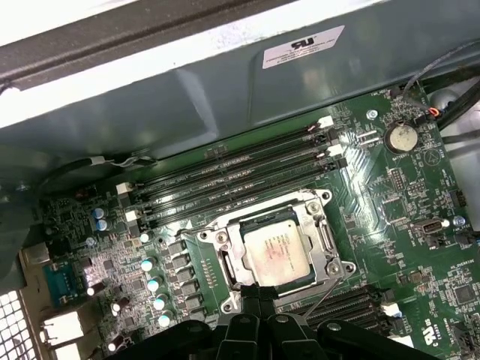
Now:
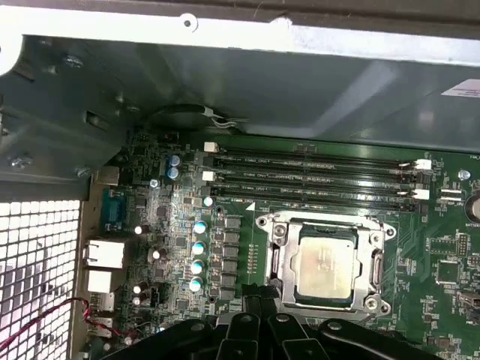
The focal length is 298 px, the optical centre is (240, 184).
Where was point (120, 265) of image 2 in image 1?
[81, 333]
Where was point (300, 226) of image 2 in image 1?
[237, 225]
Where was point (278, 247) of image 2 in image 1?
[227, 253]
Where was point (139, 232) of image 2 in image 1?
[91, 293]
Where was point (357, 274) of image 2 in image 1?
[309, 248]
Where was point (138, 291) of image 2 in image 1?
[113, 348]
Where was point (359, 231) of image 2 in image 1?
[295, 207]
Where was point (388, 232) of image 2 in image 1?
[324, 196]
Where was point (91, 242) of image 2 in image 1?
[45, 323]
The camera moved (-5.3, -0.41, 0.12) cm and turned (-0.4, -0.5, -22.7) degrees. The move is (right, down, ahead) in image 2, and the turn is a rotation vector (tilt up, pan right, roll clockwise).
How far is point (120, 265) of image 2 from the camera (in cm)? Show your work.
Match in image 1: (81, 333)
Lens distortion: small
Corrected for the turn = (81, 333) rotated by (0.4, 0.5, 22.7) degrees = (40, 258)
Disparity in x = 40 - 120 = -80 px
Pixels from centre = 40 - 240 = -200 px
Depth = (focal length × move right - pixels from centre × move ahead) / disparity = (298 × (-5.3) - (-200) × 0.12) / (-80) = (-1579.4 - (-24)) / (-80) = -1555.4 / (-80) = 19.4 cm
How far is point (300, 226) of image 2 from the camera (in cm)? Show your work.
Match in image 1: (237, 225)
Lens distortion: small
Corrected for the turn = (237, 225) rotated by (0.4, 0.5, 22.7) degrees = (224, 219)
Disparity in x = 224 - 300 = -76 px
Pixels from centre = 224 - 240 = -16 px
Depth = (focal length × move right - pixels from centre × move ahead) / disparity = (298 × (-5.3) - (-16) × 0.12) / (-76) = (-1579.4 - (-1.92)) / (-76) = -1577.48 / (-76) = 20.8 cm
